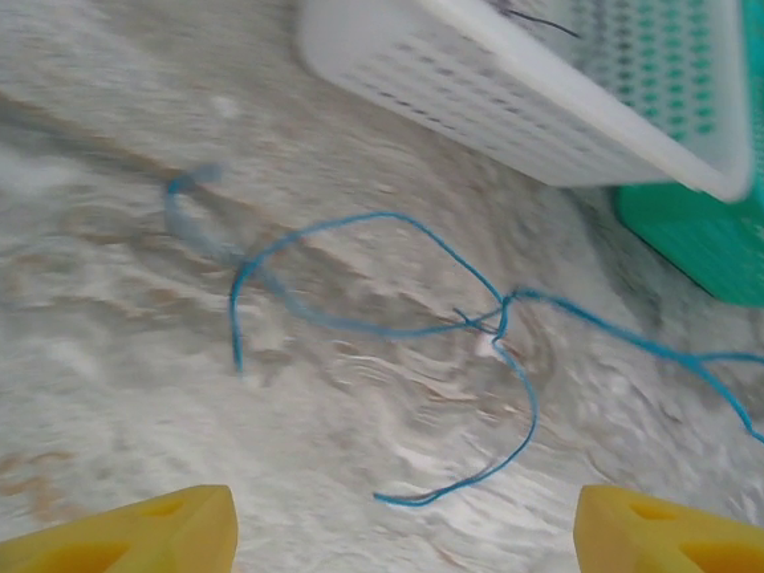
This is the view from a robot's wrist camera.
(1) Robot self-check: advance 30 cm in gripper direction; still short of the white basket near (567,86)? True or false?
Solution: false
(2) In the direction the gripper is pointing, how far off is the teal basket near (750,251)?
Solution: 27 cm
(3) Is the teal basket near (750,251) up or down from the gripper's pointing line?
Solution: down
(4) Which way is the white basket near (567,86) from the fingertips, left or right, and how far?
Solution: right 6 cm
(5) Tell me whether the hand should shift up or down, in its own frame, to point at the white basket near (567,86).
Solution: up
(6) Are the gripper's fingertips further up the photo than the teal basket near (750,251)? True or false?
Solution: false
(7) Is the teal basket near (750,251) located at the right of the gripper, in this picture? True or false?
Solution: true
